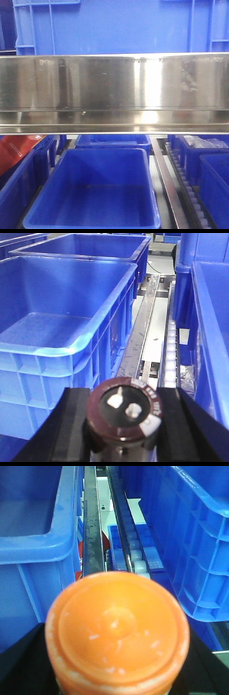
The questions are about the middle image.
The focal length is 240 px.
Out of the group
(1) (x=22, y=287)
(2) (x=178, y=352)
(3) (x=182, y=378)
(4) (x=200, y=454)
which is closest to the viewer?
(4) (x=200, y=454)

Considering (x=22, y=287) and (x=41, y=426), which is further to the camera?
(x=22, y=287)

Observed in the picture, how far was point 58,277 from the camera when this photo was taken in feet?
2.027

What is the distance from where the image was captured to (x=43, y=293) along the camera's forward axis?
650mm

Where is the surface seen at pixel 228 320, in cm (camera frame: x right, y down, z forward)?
(28.1, -6.7, 58.2)

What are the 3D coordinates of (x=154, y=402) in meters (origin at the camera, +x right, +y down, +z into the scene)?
(0.015, 0.020, 0.088)

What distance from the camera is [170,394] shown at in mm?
104

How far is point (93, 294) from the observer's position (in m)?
0.621

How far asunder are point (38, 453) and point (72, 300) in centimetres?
60.1

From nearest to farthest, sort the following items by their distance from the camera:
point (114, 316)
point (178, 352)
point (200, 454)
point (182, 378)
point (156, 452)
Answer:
1. point (200, 454)
2. point (156, 452)
3. point (114, 316)
4. point (182, 378)
5. point (178, 352)

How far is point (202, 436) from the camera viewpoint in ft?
0.245

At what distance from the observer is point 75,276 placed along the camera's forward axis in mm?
608

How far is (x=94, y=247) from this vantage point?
100.0 cm

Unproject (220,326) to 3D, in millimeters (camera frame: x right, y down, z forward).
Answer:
(267, -52, 595)

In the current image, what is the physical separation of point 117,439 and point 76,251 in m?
1.058

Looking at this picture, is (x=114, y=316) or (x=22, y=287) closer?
(x=114, y=316)

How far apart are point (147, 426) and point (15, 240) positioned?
0.888 meters

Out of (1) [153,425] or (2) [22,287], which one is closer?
(1) [153,425]

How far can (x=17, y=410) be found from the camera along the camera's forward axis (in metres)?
0.300

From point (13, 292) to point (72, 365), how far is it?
0.438 m

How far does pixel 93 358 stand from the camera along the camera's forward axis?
309mm

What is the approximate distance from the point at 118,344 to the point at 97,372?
170 mm
